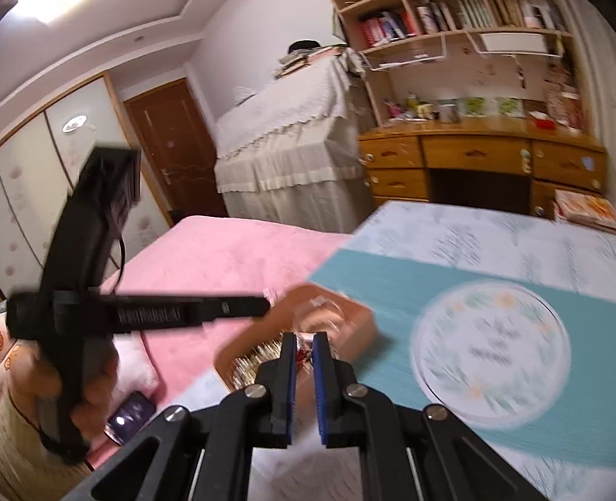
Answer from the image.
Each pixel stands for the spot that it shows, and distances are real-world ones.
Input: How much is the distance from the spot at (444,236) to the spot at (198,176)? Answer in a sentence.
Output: The segment joining the spot at (444,236) and the spot at (198,176) has a length of 321.8 cm.
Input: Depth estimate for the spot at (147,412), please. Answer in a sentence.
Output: The range from the camera to the spot at (147,412) is 42.4 cm.
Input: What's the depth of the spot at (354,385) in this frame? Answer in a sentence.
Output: The range from the camera to the spot at (354,385) is 7.7 cm.
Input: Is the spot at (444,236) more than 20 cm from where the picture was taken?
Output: yes
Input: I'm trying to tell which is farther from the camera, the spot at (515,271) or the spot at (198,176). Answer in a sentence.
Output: From the camera's viewpoint, the farther of the spot at (515,271) and the spot at (198,176) is the spot at (198,176).
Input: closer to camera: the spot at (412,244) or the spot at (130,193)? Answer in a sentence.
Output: Depth-wise, of the spot at (412,244) and the spot at (130,193), the nearer is the spot at (130,193).
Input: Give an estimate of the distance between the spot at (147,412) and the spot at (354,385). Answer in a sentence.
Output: distance from the spot at (147,412) to the spot at (354,385) is roughly 60.4 cm
